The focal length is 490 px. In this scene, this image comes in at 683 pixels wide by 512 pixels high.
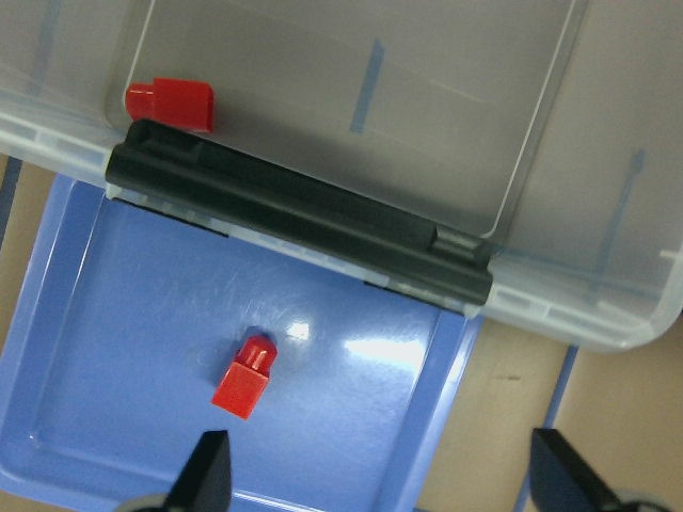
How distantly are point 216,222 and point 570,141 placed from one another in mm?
319

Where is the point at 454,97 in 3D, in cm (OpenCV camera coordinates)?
(8.6, -12.6, 39.4)

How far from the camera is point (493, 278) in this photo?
0.762 feet

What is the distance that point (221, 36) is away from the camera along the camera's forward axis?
369mm

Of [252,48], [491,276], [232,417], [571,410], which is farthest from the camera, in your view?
[571,410]

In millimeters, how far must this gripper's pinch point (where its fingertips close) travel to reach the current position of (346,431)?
268

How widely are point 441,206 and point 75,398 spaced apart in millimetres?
326

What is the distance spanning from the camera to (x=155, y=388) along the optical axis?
15.39 inches

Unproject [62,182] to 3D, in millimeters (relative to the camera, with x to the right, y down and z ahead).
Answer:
(-196, -50, 341)

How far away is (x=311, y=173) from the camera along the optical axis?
387 mm

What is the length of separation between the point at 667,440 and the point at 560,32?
37.3 cm

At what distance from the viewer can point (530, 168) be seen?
40.8 cm

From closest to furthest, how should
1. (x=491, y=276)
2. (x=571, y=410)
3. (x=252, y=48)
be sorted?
(x=491, y=276), (x=252, y=48), (x=571, y=410)

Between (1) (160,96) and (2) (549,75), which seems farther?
(2) (549,75)

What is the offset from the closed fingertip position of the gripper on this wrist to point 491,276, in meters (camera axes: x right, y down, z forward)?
(0.056, -0.048, 0.071)

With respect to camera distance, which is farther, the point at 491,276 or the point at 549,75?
the point at 549,75

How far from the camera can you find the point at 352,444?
1.361ft

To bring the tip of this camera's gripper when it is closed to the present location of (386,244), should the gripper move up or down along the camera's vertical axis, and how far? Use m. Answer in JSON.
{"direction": "up", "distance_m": 0.063}

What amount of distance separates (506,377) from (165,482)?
29.5 cm

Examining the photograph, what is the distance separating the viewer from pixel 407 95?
0.389 meters

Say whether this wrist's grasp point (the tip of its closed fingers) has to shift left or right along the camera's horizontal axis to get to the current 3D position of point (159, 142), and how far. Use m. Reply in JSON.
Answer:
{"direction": "left", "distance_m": 0.094}

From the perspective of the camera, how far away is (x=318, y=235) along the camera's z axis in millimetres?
222

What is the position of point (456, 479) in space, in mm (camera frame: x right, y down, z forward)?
(96, 196, 430)

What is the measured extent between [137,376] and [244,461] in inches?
4.39

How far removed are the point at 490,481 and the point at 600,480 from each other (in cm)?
35.7

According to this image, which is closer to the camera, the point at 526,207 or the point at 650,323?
the point at 650,323

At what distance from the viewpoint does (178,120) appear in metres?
0.340
